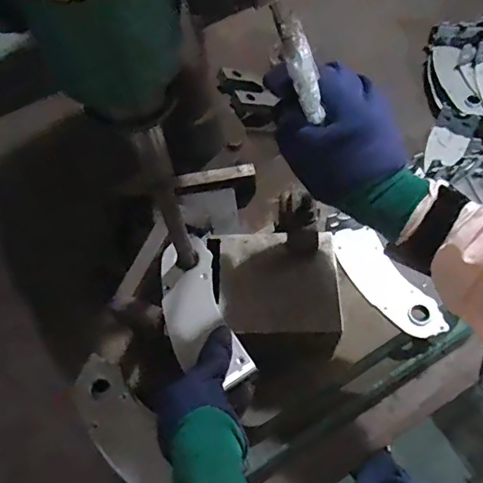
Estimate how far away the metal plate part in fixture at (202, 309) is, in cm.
48.8
